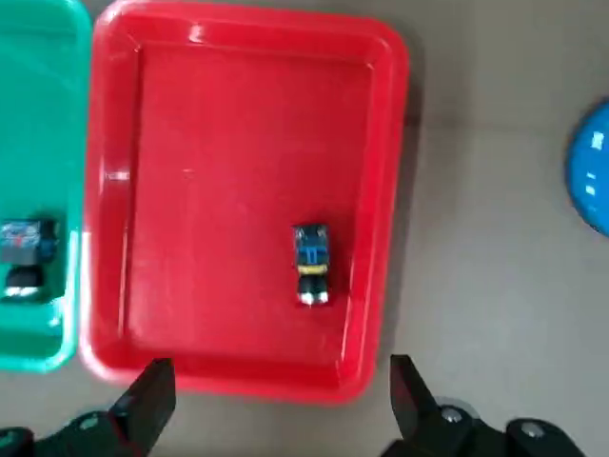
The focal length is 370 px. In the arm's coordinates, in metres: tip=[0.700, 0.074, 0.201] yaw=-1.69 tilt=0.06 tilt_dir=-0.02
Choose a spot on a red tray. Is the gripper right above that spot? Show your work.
Red tray: at (244, 124)
Spot straight below the gripper: (297, 283)
Offset right in the picture ~ -0.048 m
Offset up in the picture ~ 0.142 m
Picture right, in the arm's axes = (cos(yaw), sin(yaw)) = (cos(-1.69), sin(-1.69)) = (-0.119, -0.993)
Picture up, in the arm's axes = (-sin(yaw), cos(yaw)) = (0.993, -0.119)
Move = offset right * picture right + offset up * picture up = -0.048 * (-0.119, -0.993) + 0.142 * (0.993, -0.119) = (0.147, 0.031) m
Goal = tip + move = (0.700, 0.074) + (0.147, 0.031) = (0.847, 0.105) m
Distance to move = sqrt(0.147**2 + 0.031**2) = 0.150 m
Lined up (within 0.02 m)? 0.150 >= 0.02, so no
